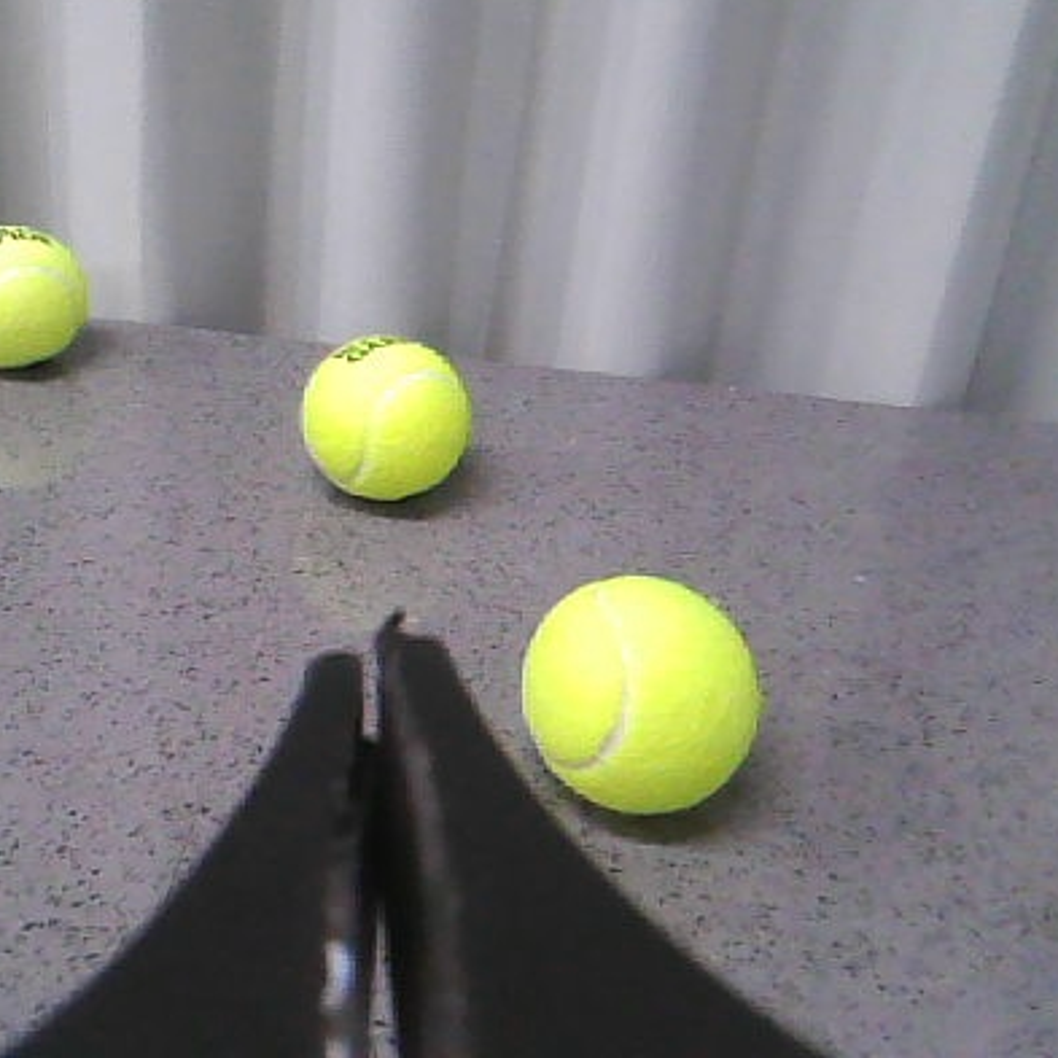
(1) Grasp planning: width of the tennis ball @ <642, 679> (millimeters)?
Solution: 65 millimeters
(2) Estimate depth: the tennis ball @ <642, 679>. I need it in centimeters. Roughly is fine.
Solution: 36 centimeters
